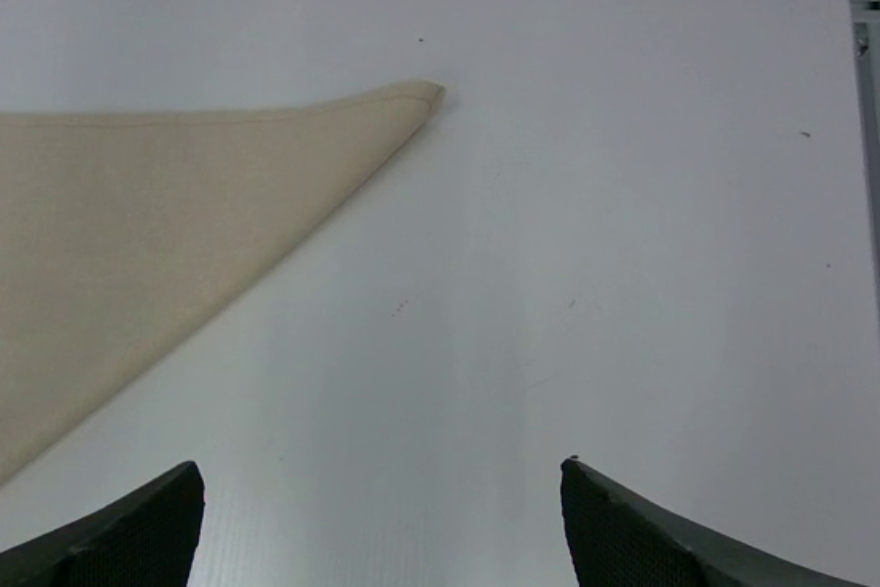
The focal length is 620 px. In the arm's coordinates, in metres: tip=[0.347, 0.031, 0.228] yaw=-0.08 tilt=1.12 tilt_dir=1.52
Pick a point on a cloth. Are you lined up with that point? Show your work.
Cloth: at (58, 248)
Spot straight below the gripper: (404, 508)
Offset right in the picture: about -0.225 m
Offset up in the picture: about 0.169 m
Picture right, in the arm's axes = (cos(yaw), sin(yaw)) = (cos(-0.08), sin(-0.08)) = (0.997, -0.080)
Picture up, in the arm's axes = (-sin(yaw), cos(yaw)) = (0.080, 0.997)
Move = offset right * picture right + offset up * picture up = -0.225 * (0.997, -0.080) + 0.169 * (0.080, 0.997) = (-0.211, 0.186) m
Target = tip + move = (0.347, 0.031) + (-0.211, 0.186) = (0.136, 0.217) m
Distance to move = sqrt((-0.211)^2 + 0.186^2) = 0.281 m
Lined up (within 0.02 m)? 0.281 >= 0.02, so no
